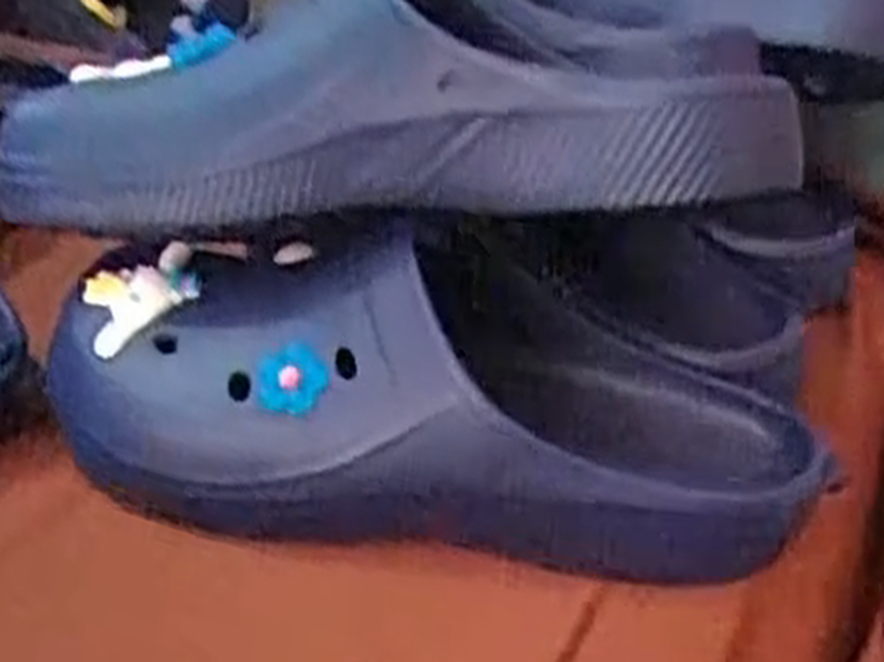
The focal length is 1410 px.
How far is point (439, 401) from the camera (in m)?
0.47
